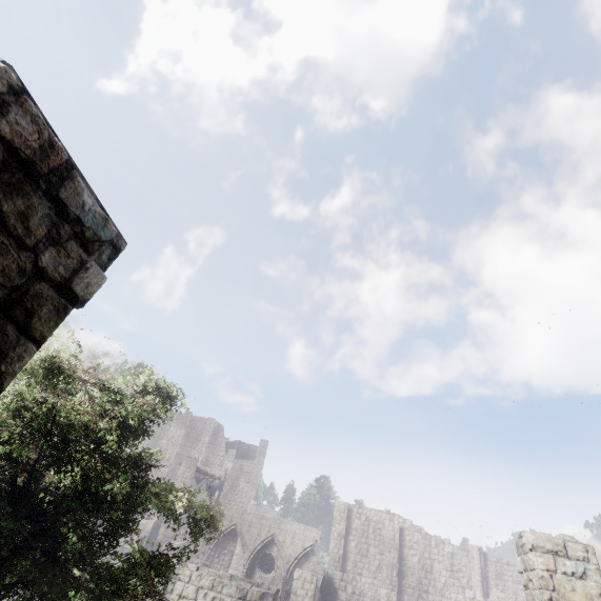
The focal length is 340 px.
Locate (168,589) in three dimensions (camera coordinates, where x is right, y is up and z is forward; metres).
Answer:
(-6.30, -13.88, 16.44)

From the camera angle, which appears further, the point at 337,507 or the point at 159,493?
the point at 337,507

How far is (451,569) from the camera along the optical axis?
30.4 metres

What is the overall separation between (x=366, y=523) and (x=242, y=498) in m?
26.7

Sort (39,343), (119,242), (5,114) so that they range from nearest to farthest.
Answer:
(5,114) → (39,343) → (119,242)

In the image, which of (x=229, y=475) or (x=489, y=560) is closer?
(x=489, y=560)

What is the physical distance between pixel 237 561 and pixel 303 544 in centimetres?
655

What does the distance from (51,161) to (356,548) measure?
39746mm

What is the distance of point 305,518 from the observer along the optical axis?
6688 centimetres

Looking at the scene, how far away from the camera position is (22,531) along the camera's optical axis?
20.5 feet

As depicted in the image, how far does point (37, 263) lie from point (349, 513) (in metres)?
39.6

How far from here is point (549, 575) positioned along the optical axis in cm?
800

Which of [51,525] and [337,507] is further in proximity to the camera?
[337,507]

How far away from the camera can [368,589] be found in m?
30.5

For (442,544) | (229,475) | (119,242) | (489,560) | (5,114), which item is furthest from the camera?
(229,475)

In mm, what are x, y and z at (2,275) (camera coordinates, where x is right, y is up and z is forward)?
(-1634, 139, 1856)

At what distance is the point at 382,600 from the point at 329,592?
401 inches

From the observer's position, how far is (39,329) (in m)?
2.08

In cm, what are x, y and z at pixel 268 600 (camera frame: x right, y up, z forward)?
(-147, -1411, 1611)

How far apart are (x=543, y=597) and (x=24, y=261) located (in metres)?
11.6

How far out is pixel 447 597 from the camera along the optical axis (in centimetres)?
2930

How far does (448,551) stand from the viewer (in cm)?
3121

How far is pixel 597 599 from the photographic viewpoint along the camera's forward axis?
7.32 metres
